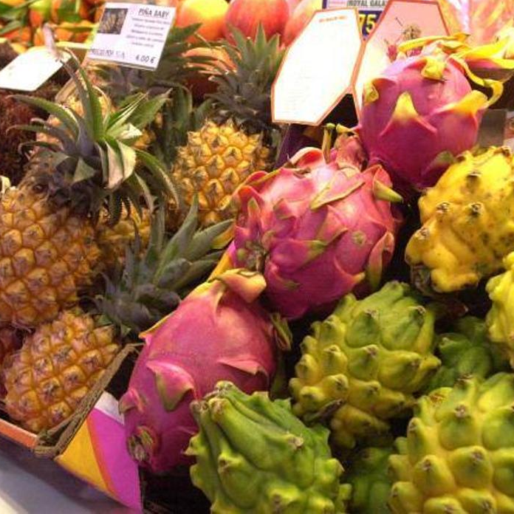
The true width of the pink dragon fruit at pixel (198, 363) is 8.7 cm.
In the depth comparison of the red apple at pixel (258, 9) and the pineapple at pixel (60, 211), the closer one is the pineapple.
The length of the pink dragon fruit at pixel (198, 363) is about 14.6 cm.
